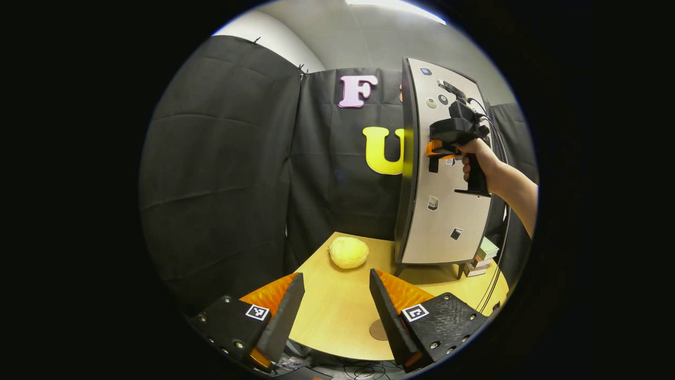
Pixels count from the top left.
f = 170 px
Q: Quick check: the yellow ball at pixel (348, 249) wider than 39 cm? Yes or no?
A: No
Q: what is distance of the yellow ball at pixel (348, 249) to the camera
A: 658 mm
